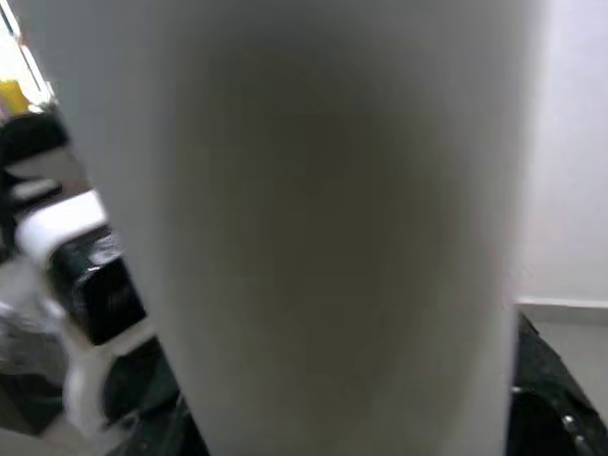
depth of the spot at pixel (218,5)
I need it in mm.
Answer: Looks like 42 mm.
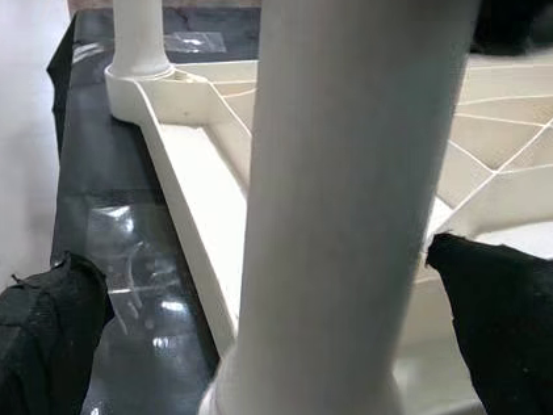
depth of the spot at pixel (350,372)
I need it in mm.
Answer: Looks like 110 mm.
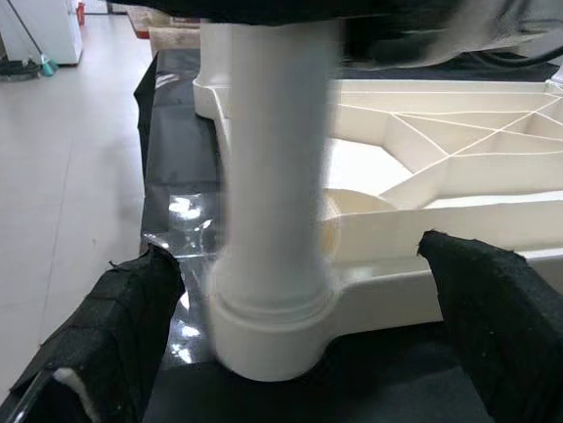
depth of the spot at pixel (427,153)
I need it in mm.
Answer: Looks like 299 mm.
